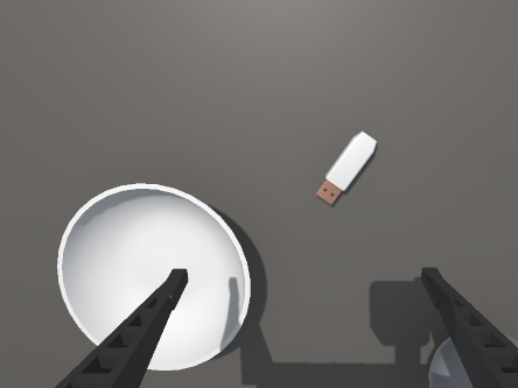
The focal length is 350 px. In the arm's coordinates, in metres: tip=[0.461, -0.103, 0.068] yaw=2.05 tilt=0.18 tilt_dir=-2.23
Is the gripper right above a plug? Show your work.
Plug: pixel (347, 167)
Where the gripper would land: (311, 226)
Gap right in the image ~ 0.023 m
Gap up in the image ~ 0.041 m
Image right, in the arm's axes = (cos(yaw), sin(yaw)) = (cos(2.05), sin(2.05)) = (-0.461, 0.887)
Image up, in the arm's axes = (-sin(yaw), cos(yaw)) = (-0.887, -0.461)
Move = gap right * image right + gap up * image up = 0.023 * (-0.461, 0.887) + 0.041 * (-0.887, -0.461) = (-0.047, 0.001) m
Target = tip + move = (0.461, -0.103) + (-0.047, 0.001) = (0.414, -0.102) m
Length of the move = sqrt((-0.047)**2 + 0.001**2) = 0.047 m
Lined up (within 0.02 m)? 0.047 >= 0.02, so no
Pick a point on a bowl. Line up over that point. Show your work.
Bowl: pixel (141, 255)
Where the gripper would land: (311, 226)
Gap right in the image ~ -0.115 m
Gap up in the image ~ -0.021 m
Image right, in the arm's axes = (cos(yaw), sin(yaw)) = (cos(2.05), sin(2.05)) = (-0.461, 0.887)
Image up, in the arm's axes = (-sin(yaw), cos(yaw)) = (-0.887, -0.461)
Move = gap right * image right + gap up * image up = -0.115 * (-0.461, 0.887) + (-0.021) * (-0.887, -0.461) = (0.072, -0.092) m
Target = tip + move = (0.461, -0.103) + (0.072, -0.092) = (0.533, -0.195) m
Length of the move = sqrt(0.072**2 + (-0.092)**2) = 0.117 m
Already lined up (within 0.02 m)? 0.117 >= 0.02, so no
